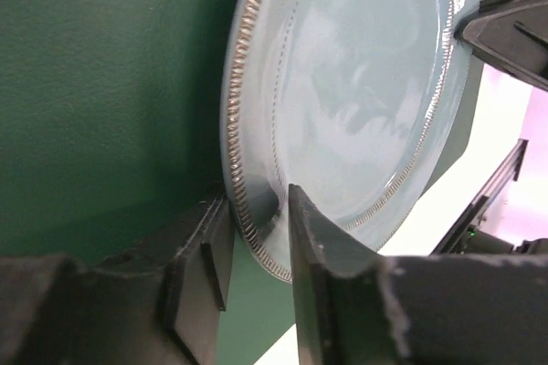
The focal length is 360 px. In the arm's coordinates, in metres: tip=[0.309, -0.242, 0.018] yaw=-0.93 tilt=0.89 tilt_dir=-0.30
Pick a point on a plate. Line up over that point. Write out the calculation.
Plate: pixel (362, 64)
Where the gripper would land: (263, 188)
Error right in the image ≈ 0.070 m
Error up in the image ≈ 0.042 m
Image right, in the arm's axes = (cos(yaw), sin(yaw)) = (cos(-0.93), sin(-0.93)) = (0.598, -0.802)
Image up, in the arm's axes = (-sin(yaw), cos(yaw)) = (0.802, 0.598)
Move = error right × image right + error up × image up = 0.070 × (0.598, -0.802) + 0.042 × (0.802, 0.598) = (0.076, -0.031) m
Goal = tip + move = (0.309, -0.242) + (0.076, -0.031) = (0.385, -0.273) m
Distance to move = √(0.076² + (-0.031)²) = 0.082 m
Lined up already (within 0.02 m)? 0.082 ≥ 0.02, so no
